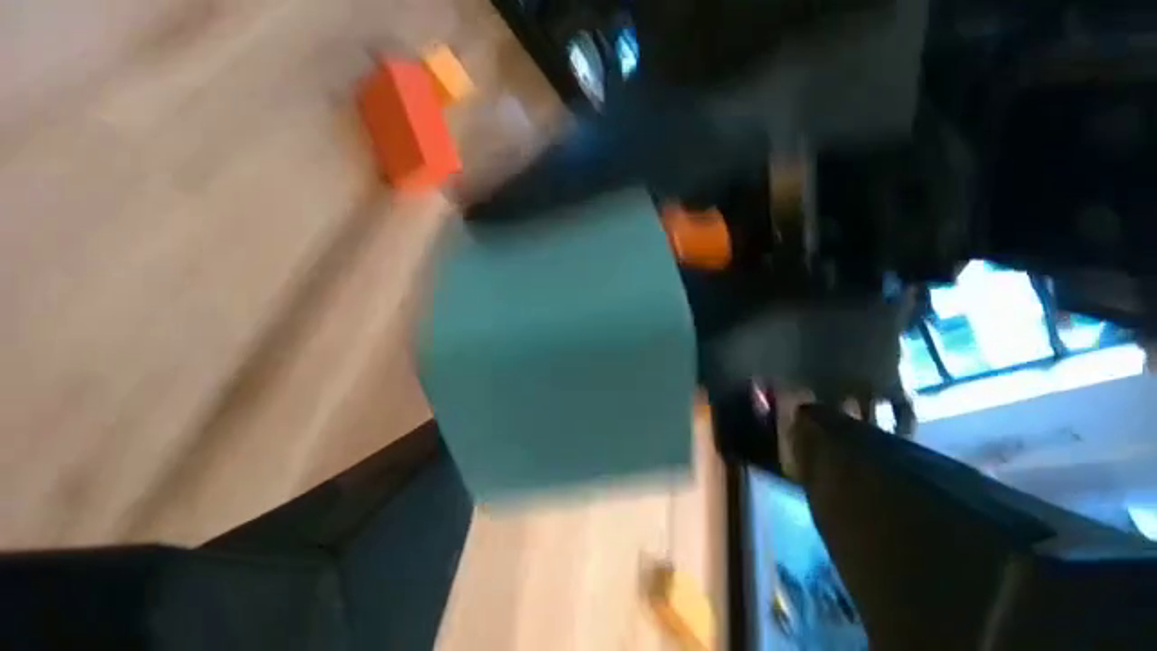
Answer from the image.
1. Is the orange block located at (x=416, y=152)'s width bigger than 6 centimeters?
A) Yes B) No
B)
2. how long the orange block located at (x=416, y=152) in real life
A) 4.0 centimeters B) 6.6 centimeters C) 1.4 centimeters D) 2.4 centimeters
B)
